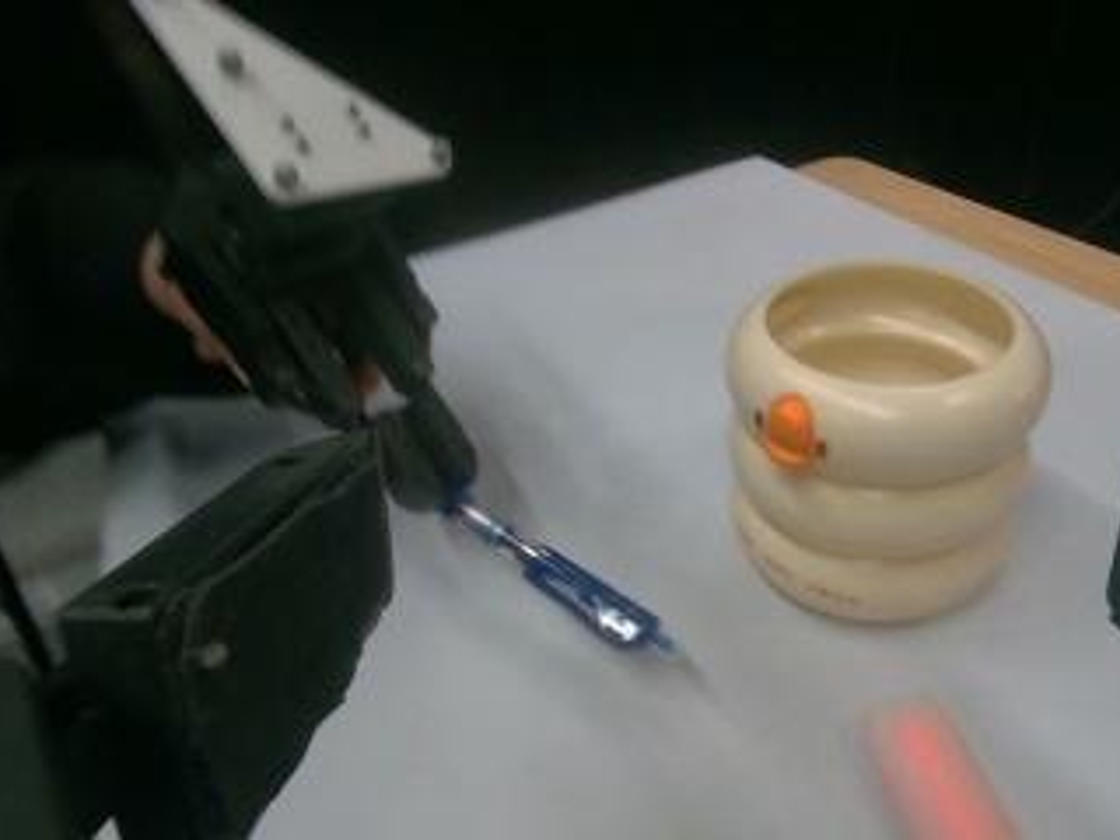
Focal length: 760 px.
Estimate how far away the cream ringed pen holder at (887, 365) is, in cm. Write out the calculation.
Real size ≈ 12.7 cm
Opposite edges: (887, 264), (887, 621)
Size in pixels = 621 - 264 = 357 px
Depth = focal length · real size / size in pixels = 760 · 12.7 / 357 = 27.0 cm
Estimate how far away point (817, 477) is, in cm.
23.5
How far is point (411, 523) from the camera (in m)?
0.33
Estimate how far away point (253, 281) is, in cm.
25.4
